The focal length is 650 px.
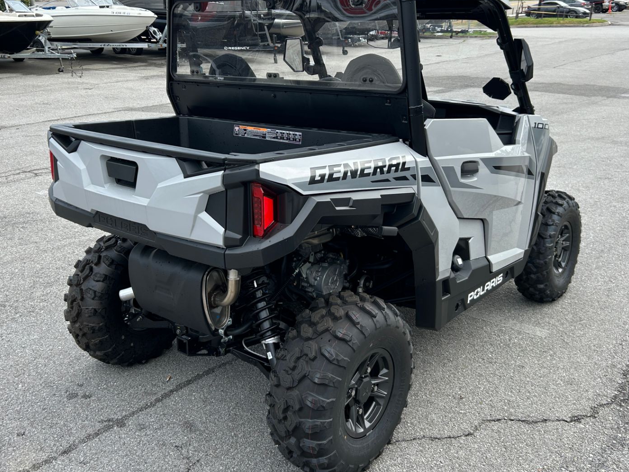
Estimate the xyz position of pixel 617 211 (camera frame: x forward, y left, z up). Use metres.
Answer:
(6.59, -3.01, 0.25)

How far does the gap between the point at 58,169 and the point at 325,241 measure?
131 centimetres

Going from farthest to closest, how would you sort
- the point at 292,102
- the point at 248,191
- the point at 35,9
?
1. the point at 35,9
2. the point at 292,102
3. the point at 248,191

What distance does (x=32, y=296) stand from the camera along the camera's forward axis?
4.41m

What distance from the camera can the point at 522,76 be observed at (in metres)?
3.78

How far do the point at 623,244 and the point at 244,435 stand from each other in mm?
4082

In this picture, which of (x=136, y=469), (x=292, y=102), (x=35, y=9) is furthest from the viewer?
(x=35, y=9)

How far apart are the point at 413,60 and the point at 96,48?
18.7 metres

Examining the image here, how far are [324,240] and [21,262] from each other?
3088 millimetres

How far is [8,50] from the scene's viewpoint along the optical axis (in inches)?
633

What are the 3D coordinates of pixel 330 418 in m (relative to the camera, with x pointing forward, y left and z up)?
(2.56, -0.06, -0.70)

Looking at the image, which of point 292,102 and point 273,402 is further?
point 292,102

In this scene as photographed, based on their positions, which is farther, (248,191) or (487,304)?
(487,304)

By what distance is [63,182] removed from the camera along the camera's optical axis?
3045 mm

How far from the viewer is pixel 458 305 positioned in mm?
3326

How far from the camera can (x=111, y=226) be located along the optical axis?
2.80 m

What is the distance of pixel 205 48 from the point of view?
3595mm

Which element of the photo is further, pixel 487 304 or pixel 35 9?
pixel 35 9

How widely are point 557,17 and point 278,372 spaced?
152 ft

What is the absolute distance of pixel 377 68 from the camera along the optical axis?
2997 millimetres

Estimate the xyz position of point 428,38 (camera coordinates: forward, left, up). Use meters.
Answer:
(3.20, -0.56, 0.97)

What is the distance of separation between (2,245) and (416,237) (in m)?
3.82

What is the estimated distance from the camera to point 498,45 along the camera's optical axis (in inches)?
148
